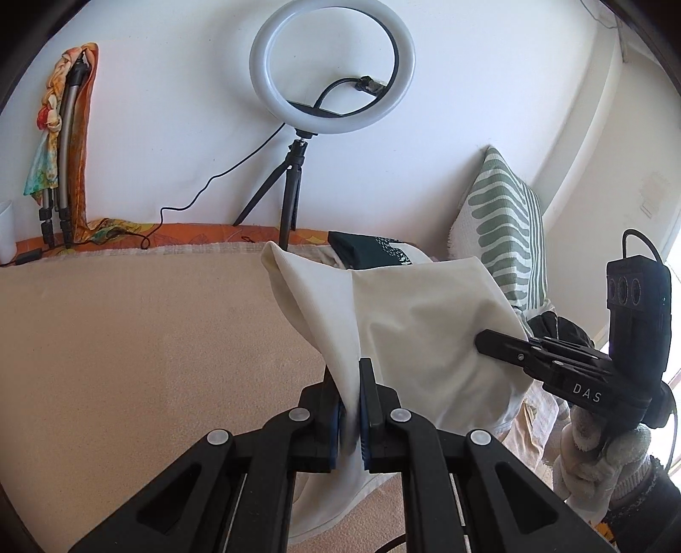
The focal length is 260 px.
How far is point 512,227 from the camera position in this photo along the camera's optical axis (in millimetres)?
627

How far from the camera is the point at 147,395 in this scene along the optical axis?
18.1 cm

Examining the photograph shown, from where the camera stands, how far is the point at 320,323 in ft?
0.356

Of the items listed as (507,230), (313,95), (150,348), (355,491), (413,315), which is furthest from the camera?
(507,230)

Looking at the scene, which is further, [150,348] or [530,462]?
[530,462]

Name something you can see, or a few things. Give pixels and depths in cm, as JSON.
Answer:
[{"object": "cream-white cloth", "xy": [426, 323], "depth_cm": 16.1}, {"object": "beige table", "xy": [128, 340], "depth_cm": 21.0}, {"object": "green-patterned cushion", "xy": [507, 238], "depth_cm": 62.7}]

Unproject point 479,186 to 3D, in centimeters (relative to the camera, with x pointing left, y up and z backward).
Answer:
(-40.4, 32.0, -65.5)

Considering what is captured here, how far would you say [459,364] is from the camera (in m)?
0.160

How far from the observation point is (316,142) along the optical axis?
43.2 centimetres

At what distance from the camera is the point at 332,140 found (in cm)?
44.2

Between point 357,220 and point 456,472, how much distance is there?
2.011ft

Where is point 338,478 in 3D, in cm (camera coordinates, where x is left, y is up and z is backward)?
(0.2, -8.2, -9.5)

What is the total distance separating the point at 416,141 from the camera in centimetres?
52.3

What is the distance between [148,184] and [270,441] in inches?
18.37

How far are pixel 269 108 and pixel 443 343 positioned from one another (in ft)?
1.219

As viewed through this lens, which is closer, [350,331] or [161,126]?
[350,331]

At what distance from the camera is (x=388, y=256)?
446 millimetres

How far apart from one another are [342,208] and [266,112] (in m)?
0.286
